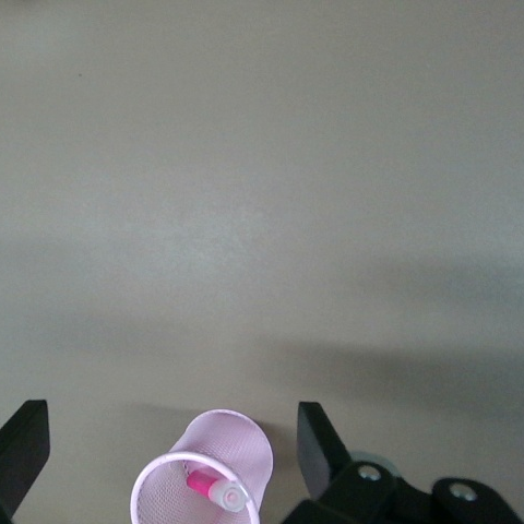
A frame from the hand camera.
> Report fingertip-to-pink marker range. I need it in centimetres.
16.7
